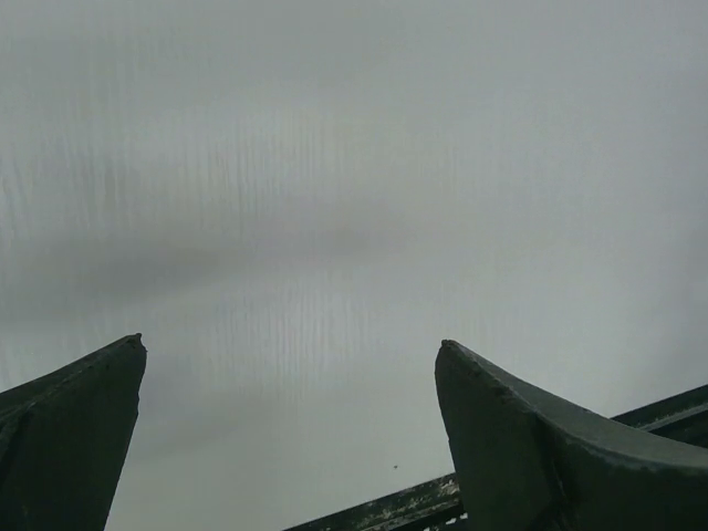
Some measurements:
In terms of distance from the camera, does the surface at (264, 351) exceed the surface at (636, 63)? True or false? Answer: false
